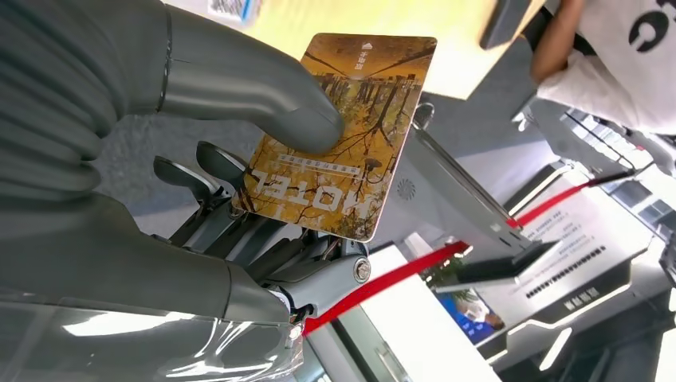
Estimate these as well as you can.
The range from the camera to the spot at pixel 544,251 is 1207 mm.
